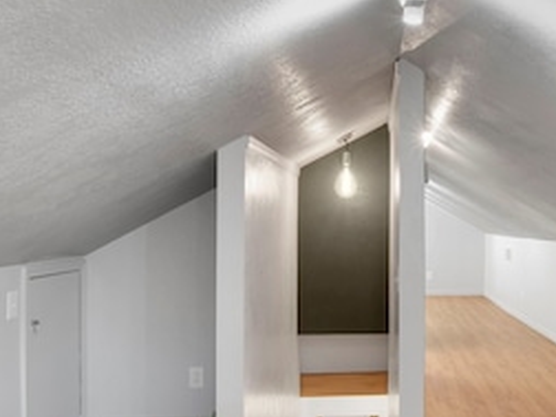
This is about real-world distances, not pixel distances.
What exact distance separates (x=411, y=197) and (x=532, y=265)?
593 centimetres

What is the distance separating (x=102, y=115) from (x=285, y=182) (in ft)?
10.9

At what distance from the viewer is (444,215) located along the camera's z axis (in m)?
13.7

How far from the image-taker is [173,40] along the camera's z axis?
7.90ft

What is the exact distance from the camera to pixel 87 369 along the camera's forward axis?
17.7 ft

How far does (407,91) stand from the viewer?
4.02 meters

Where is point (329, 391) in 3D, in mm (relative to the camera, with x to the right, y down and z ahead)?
(510, 1734, 6728)

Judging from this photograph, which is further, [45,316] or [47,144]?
[45,316]

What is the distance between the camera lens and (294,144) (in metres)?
5.47

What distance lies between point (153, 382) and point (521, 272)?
20.8ft

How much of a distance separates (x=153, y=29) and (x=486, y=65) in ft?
6.24

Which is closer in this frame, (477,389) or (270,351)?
(270,351)

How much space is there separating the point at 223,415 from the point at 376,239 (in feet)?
11.3

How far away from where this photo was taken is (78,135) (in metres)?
2.75

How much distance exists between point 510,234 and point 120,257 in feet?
22.8

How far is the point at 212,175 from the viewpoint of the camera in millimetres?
4810

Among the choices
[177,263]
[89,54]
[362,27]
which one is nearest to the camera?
[89,54]

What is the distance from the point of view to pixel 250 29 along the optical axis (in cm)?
267

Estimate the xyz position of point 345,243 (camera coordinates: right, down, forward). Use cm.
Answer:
(69, 35, 709)

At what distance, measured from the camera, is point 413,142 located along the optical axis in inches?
157

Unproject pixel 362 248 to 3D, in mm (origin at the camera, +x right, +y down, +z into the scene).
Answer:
(863, 397, 7047)

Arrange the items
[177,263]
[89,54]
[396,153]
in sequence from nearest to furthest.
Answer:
[89,54]
[396,153]
[177,263]

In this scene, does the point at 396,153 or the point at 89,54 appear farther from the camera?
the point at 396,153
